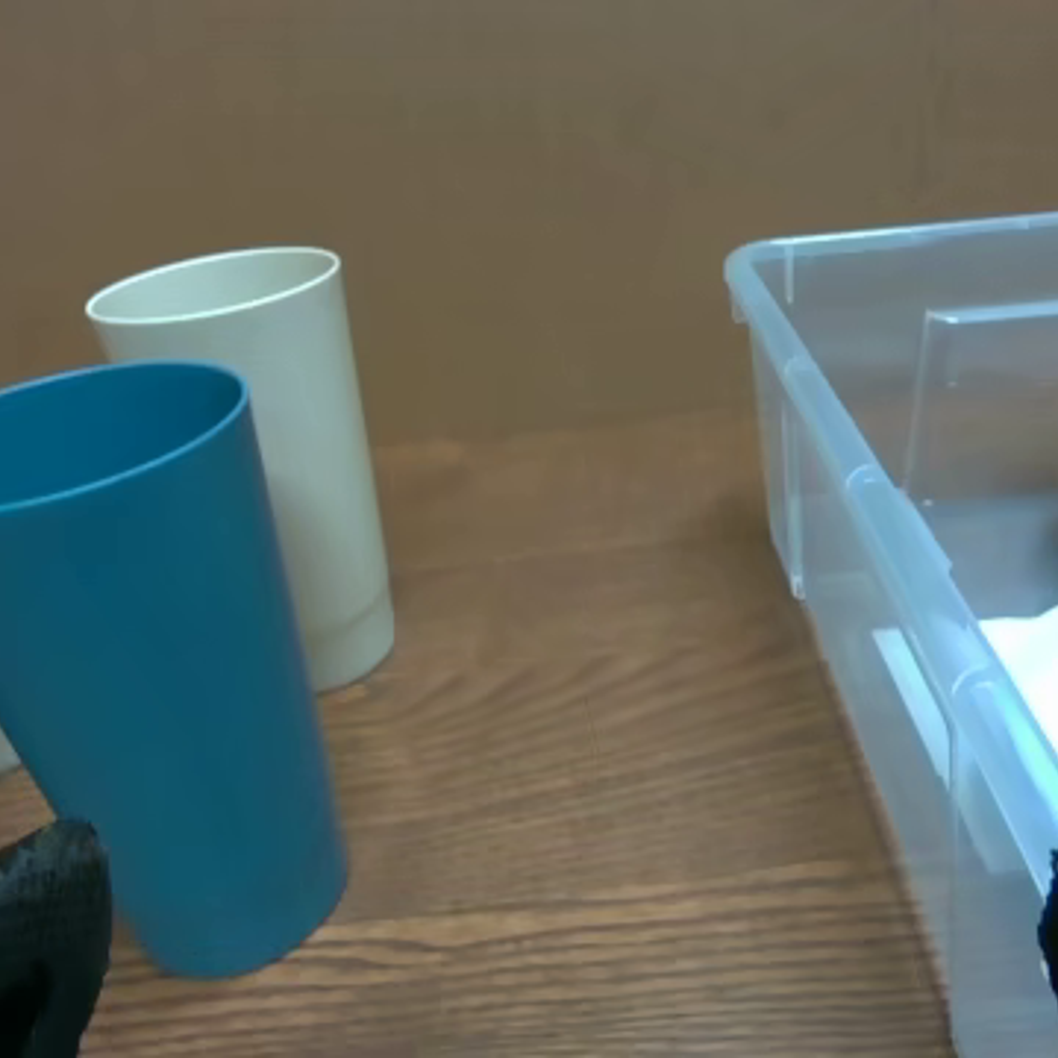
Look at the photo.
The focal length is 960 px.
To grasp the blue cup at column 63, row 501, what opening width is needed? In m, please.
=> About 0.08 m
